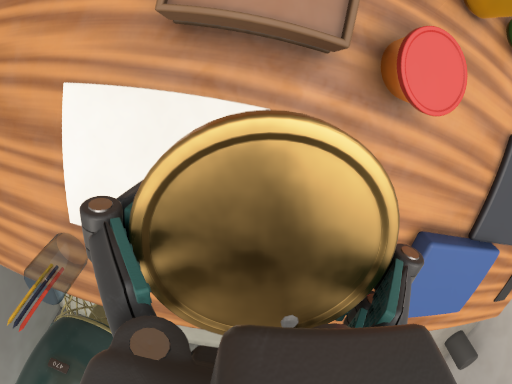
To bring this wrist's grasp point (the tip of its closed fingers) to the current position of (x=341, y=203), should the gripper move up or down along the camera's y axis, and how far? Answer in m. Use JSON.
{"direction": "up", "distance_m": 0.017}

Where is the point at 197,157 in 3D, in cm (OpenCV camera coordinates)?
(-1.6, -0.9, 6.8)

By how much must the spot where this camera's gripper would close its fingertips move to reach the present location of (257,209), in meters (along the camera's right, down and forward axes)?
(0.002, -0.015, -0.058)

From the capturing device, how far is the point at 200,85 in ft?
0.912

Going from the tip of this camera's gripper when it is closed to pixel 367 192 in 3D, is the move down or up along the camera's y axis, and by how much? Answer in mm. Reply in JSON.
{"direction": "up", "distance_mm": 20}

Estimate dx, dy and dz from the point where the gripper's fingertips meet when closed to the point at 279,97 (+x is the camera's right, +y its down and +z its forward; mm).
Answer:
(29, -130, 152)

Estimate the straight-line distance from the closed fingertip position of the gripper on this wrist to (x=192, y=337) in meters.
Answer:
1.839

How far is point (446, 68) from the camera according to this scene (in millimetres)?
211

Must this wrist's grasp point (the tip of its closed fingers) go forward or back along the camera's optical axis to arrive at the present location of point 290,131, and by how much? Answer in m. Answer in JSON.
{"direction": "back", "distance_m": 0.070}

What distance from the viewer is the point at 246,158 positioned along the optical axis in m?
0.069

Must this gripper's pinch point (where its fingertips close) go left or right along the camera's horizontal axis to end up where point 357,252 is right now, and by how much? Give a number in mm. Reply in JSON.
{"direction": "right", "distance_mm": 37}

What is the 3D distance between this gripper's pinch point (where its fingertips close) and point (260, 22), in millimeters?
175

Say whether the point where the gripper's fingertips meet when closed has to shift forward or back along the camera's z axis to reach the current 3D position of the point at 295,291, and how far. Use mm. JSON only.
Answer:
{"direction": "back", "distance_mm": 43}

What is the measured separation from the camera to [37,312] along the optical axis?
118.8 centimetres

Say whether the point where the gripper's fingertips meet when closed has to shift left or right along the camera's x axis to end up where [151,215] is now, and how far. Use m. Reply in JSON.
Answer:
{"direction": "left", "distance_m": 0.030}

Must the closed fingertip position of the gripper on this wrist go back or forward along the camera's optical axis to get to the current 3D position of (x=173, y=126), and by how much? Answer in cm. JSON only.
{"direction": "forward", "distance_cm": 15.9}

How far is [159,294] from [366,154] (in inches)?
3.37

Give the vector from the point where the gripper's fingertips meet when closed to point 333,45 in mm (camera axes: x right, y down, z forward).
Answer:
(73, -155, 71)

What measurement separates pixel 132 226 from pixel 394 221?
85 mm

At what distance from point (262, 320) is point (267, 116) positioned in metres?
0.080
